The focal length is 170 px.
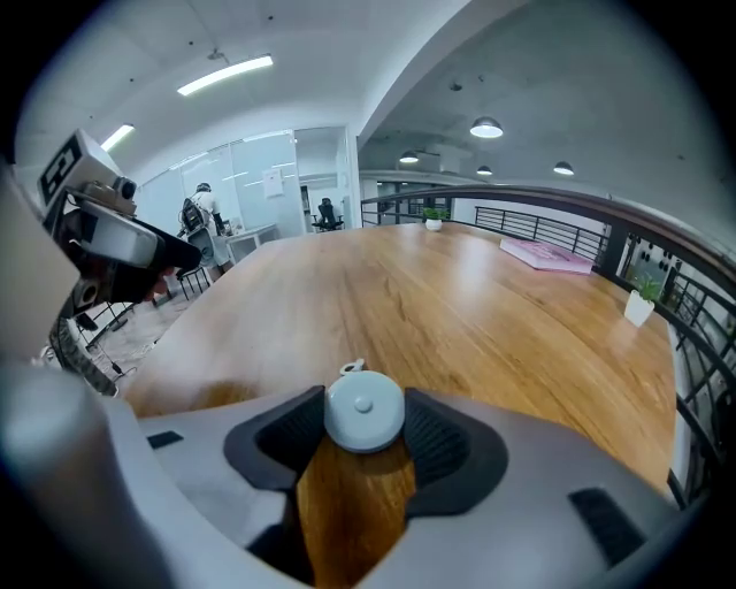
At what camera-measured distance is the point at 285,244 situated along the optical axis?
612 millimetres

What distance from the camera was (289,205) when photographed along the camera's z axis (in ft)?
8.567

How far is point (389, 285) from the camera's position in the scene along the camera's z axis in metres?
0.252

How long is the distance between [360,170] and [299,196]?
2.965 m

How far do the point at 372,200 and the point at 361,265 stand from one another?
2715mm

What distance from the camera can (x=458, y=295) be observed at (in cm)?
21.9

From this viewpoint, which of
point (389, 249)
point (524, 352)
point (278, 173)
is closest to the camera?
point (524, 352)

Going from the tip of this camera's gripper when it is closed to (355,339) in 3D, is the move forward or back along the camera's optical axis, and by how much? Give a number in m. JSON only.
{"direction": "forward", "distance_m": 0.055}

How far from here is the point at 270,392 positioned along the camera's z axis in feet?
0.376

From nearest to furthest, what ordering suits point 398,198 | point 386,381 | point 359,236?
1. point 386,381
2. point 359,236
3. point 398,198

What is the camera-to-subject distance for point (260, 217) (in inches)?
100.59

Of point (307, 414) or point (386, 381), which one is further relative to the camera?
point (386, 381)

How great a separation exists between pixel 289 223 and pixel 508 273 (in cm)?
325.1

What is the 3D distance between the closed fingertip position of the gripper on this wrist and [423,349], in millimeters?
69

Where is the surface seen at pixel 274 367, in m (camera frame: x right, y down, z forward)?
(-0.081, 0.057, 0.136)

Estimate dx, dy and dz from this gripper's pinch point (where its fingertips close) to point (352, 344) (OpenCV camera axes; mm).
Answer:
(-7, -14, 50)

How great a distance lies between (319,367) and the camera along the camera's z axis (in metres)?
0.136

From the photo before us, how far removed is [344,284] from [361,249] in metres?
0.206

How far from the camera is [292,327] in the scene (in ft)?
0.599

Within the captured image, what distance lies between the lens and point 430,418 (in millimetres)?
67

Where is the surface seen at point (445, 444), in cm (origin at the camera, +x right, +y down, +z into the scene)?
(3.3, 6.1, 5.8)

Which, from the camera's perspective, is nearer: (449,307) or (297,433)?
(297,433)

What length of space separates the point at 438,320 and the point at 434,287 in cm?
7.9

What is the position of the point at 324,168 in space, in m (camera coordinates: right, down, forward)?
(-1.205, -3.766, 4.145)

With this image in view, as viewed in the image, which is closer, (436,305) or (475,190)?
(436,305)

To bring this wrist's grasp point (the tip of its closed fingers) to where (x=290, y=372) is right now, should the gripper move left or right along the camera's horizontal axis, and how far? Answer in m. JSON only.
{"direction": "left", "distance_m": 0.057}

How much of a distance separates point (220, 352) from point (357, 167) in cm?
336.7
